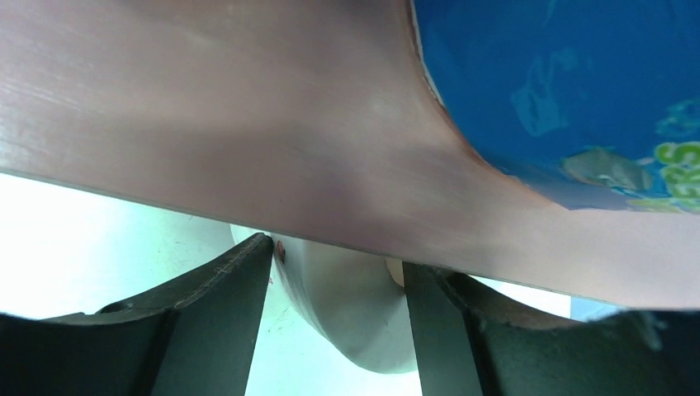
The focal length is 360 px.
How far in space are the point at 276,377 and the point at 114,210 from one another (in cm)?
16.1

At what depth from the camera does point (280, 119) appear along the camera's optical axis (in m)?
0.060

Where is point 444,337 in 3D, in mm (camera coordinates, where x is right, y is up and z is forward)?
(23, -32, 84)

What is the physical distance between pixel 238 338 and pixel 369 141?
0.247 ft

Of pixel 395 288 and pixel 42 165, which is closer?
pixel 42 165

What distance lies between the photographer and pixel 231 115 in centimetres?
5.7

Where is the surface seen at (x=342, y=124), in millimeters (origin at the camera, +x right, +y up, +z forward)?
(-1, 14, 66)

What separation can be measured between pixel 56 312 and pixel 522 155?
24.9 cm

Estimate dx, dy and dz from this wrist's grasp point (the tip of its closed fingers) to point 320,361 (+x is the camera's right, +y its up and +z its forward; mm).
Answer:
(-16, -109, 131)

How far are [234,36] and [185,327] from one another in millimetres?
57

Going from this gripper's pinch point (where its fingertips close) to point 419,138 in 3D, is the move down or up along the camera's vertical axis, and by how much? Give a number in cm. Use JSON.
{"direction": "up", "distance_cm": 3.0}

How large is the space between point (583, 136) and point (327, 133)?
44 millimetres

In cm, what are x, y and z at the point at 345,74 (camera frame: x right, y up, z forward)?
(0.0, 2.3, 6.5)

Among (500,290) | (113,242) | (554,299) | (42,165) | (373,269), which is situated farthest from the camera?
(554,299)

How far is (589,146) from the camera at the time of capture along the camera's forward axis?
0.201 feet

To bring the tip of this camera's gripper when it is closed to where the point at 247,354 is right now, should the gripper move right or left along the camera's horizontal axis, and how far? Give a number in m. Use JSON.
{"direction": "left", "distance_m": 0.028}

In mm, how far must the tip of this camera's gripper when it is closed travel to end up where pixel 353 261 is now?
22

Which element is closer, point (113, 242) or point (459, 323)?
point (459, 323)

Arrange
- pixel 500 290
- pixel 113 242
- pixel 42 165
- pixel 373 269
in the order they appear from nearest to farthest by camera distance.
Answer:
pixel 42 165 < pixel 373 269 < pixel 113 242 < pixel 500 290

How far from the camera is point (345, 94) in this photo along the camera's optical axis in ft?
0.215

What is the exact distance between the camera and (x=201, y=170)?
5.5cm

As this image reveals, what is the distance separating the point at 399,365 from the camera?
0.461 feet

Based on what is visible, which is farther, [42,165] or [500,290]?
[500,290]

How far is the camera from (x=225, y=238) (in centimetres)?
24.3

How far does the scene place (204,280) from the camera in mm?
93

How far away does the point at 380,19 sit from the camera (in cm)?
6.7

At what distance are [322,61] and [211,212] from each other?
32mm
